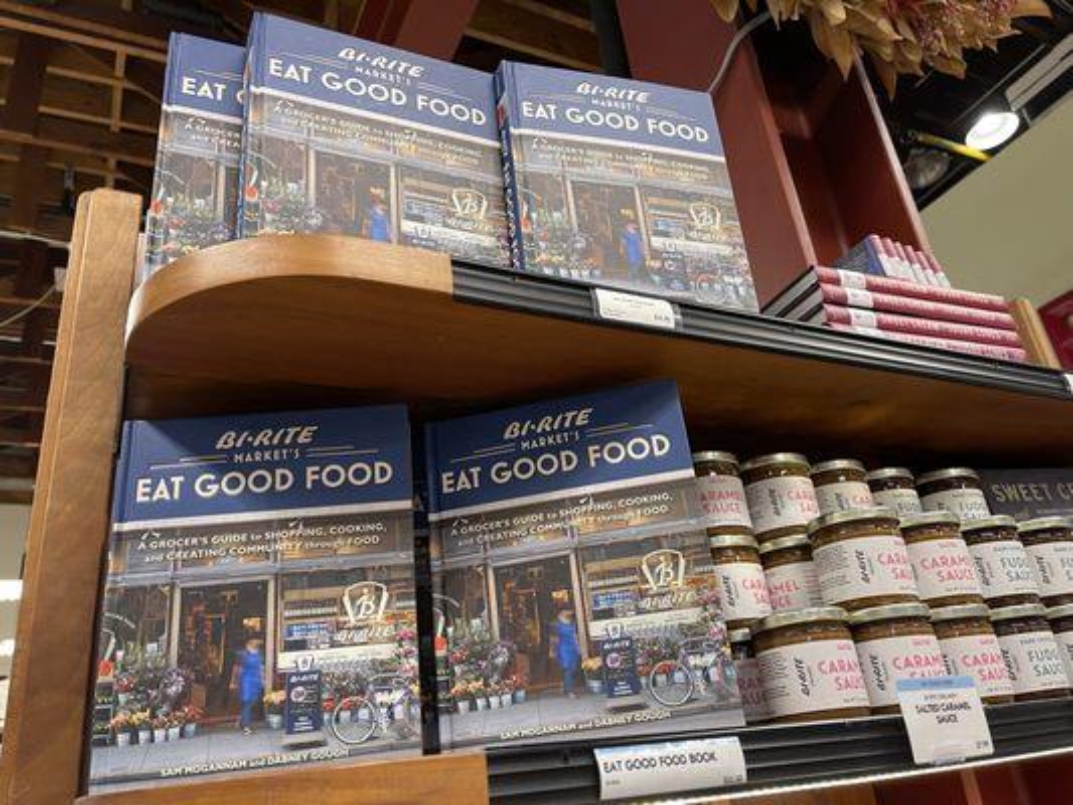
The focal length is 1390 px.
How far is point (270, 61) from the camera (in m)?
1.012
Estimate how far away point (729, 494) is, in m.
1.062
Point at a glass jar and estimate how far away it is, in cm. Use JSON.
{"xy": [810, 667], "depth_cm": 96.9}
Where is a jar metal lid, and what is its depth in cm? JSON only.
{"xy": [800, 616], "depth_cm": 98.1}
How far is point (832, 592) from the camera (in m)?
1.037
